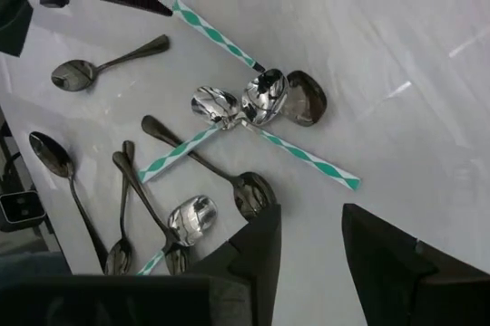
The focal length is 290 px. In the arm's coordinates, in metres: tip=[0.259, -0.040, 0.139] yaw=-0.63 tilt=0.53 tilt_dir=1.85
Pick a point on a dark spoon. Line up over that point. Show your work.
Dark spoon: pixel (254, 194)
Where the gripper would land: (370, 181)
Offset right in the picture ~ -0.094 m
Offset up in the picture ~ -0.013 m
Picture right, in the arm's axes = (cos(yaw), sin(yaw)) = (cos(-0.63), sin(-0.63)) = (0.808, -0.589)
Picture up, in the arm's axes = (-sin(yaw), cos(yaw)) = (0.589, 0.808)
Move = offset right * picture right + offset up * picture up = -0.094 * (0.808, -0.589) + (-0.013) * (0.589, 0.808) = (-0.084, 0.045) m
Target = tip + move = (0.259, -0.040) + (-0.084, 0.045) = (0.175, 0.005) m
Length of the move = sqrt((-0.084)**2 + 0.045**2) = 0.095 m
Lined up to begin with (within 0.02 m)? 0.095 >= 0.02, so no
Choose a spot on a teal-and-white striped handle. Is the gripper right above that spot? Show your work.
Teal-and-white striped handle: pixel (147, 173)
Where the gripper would land: (370, 181)
Offset right in the picture ~ -0.232 m
Offset up in the picture ~ 0.001 m
Picture right, in the arm's axes = (cos(yaw), sin(yaw)) = (cos(-0.63), sin(-0.63)) = (0.808, -0.589)
Picture up, in the arm's axes = (-sin(yaw), cos(yaw)) = (0.589, 0.808)
Move = offset right * picture right + offset up * picture up = -0.232 * (0.808, -0.589) + 0.001 * (0.589, 0.808) = (-0.187, 0.137) m
Target = tip + move = (0.259, -0.040) + (-0.187, 0.137) = (0.072, 0.097) m
Length of the move = sqrt((-0.187)**2 + 0.137**2) = 0.232 m
Lined up (within 0.02 m)? 0.232 >= 0.02, so no
